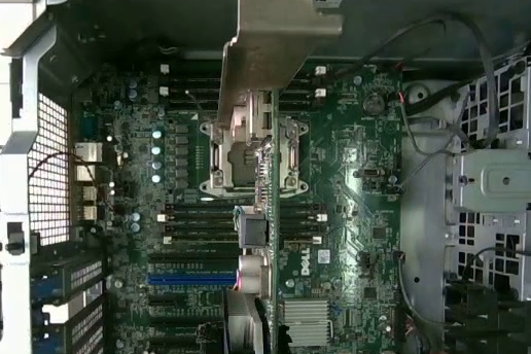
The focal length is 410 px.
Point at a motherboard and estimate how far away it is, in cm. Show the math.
Position in the image: (171, 226)
Edge pixels: (83, 221), (399, 217)
Size in pixels = sqrt((399 - 83)**2 + (221 - 217)**2) = 316 px
Real size ~ 30.2 cm
Depth = focal length * real size / size in pixels = 410 * 30.2 / 316 = 39.2 cm
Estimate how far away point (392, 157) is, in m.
0.391
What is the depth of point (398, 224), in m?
0.394
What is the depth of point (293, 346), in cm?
39.0
